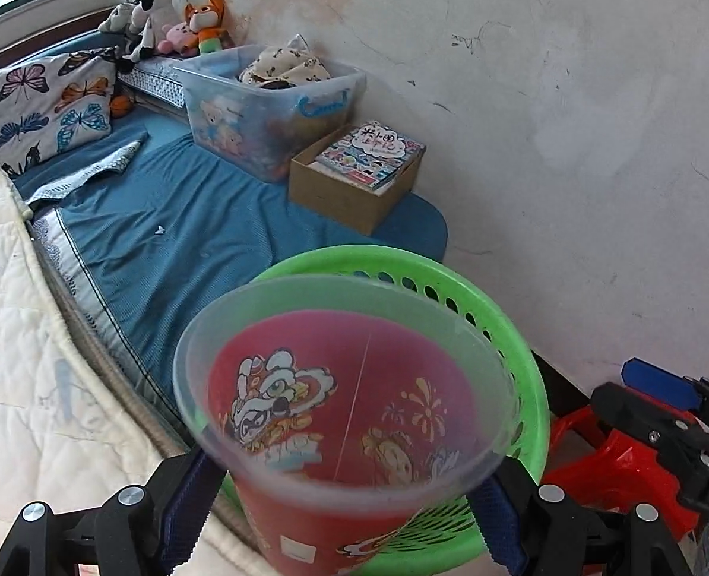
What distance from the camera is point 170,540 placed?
0.057m

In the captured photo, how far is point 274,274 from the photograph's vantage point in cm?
29.6

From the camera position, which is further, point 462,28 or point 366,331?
point 462,28

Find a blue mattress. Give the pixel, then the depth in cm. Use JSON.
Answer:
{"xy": [174, 233], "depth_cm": 68.6}

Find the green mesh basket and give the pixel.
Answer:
(399, 259)

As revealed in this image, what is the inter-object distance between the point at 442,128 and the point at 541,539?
0.860 m

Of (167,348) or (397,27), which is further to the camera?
(397,27)

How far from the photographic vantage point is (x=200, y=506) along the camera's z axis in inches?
2.99

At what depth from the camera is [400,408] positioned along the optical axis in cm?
12.0

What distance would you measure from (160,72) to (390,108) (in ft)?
2.673

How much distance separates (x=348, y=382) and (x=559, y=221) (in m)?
0.772

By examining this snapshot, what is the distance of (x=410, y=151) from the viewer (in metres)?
0.817

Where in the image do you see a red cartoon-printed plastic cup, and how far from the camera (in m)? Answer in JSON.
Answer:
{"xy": [339, 417], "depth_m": 0.126}

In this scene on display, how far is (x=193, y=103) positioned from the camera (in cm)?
82.2

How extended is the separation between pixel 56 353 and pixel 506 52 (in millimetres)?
834

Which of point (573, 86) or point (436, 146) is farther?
point (436, 146)

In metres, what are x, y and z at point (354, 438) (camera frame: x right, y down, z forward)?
(0.000, 0.055, 0.127)

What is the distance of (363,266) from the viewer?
338 millimetres

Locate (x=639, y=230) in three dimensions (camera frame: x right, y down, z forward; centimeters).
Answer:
(59.9, -14.0, 59.3)

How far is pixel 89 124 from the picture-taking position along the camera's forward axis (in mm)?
918
